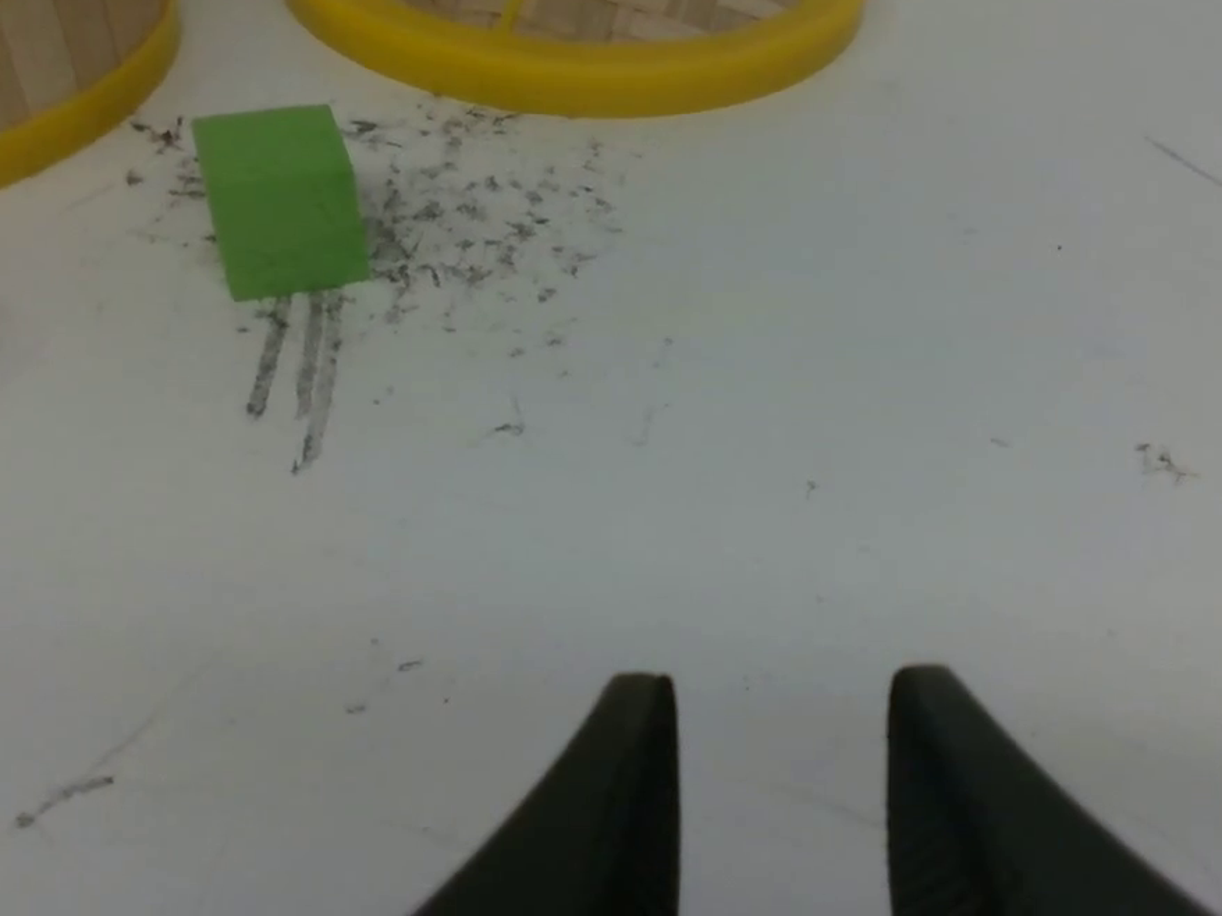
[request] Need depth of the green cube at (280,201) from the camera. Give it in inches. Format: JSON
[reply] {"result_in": 12}
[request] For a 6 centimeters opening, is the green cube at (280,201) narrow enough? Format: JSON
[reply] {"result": true}
